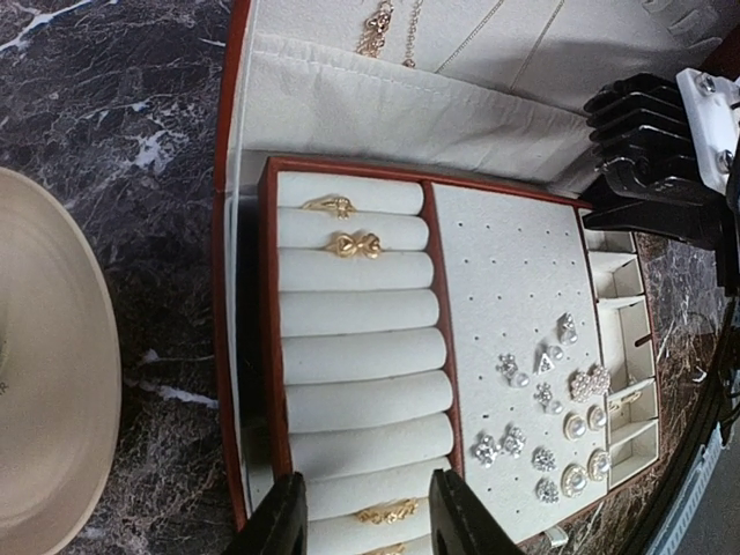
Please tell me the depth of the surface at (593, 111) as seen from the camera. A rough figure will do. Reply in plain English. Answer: Relative to the camera, the surface at (593, 111) sits at a depth of 0.10 m.
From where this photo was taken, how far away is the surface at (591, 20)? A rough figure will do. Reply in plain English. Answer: Along the camera's viewing axis, the surface at (591, 20) is 0.12 m out.
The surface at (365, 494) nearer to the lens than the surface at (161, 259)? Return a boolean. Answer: True
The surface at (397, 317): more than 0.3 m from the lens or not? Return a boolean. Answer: False
